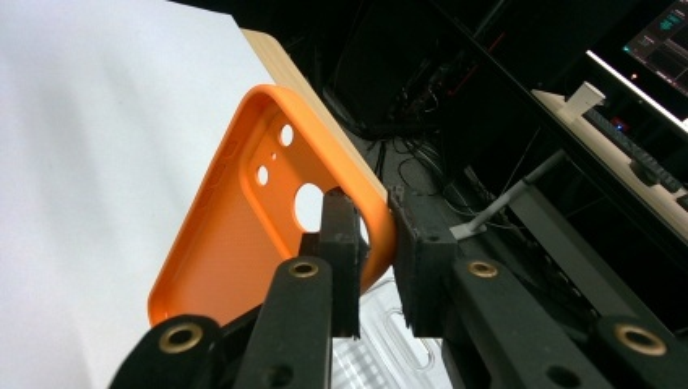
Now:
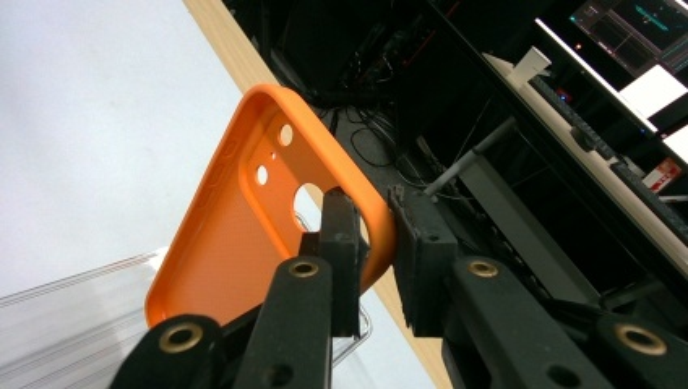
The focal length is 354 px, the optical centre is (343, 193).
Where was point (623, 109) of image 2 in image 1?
[685, 136]
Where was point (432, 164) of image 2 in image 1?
[480, 192]
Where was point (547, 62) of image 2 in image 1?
[601, 97]
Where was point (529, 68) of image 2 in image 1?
[582, 103]
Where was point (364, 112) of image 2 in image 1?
[410, 142]
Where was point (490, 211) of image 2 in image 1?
[543, 241]
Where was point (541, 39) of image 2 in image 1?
[592, 69]
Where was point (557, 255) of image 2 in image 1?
[619, 289]
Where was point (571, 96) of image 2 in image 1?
[628, 125]
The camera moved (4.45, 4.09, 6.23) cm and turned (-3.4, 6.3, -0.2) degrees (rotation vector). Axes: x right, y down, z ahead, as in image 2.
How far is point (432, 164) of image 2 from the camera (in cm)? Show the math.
Match in image 1: (480, 192)
Lens distortion: small
Corrected for the turn = (480, 192) rotated by (3.4, -6.3, 0.2) degrees = (437, 172)
Disparity in y = 172 - 164 = 8 px, too small to triangulate
Estimated depth ≈ 198.5 cm
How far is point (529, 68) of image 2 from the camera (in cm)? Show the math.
Match in image 1: (582, 103)
Lens distortion: small
Corrected for the turn = (582, 103) rotated by (3.4, -6.3, 0.2) degrees = (533, 88)
Disparity in y = 88 - 68 = 20 px
Pixels from centre = 88 - 193 = -105 px
Depth = (focal length × move down - pixels from centre × move ahead) / disparity = (354 × 4.09 - (-105) × 6.23) / 20 = (1447.86 - (-654.15)) / 20 = 2102.01 / 20 = 105.1 cm
